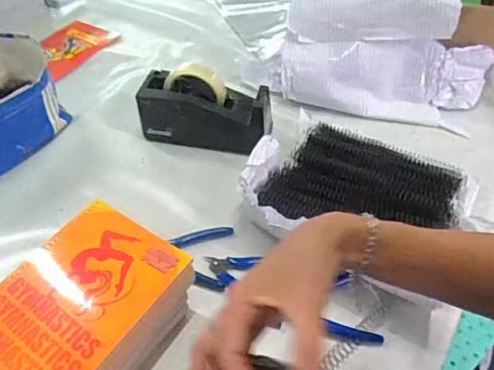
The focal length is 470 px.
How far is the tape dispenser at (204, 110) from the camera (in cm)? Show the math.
Opposite edges: (135, 98), (271, 117)
Real size ≈ 21.6 cm
Apparent size = √((271 - 135)² + (117 - 98)²) = 137 px
Depth = focal length · real size / apparent size = 470 · 21.6 / 137 = 74.1 cm
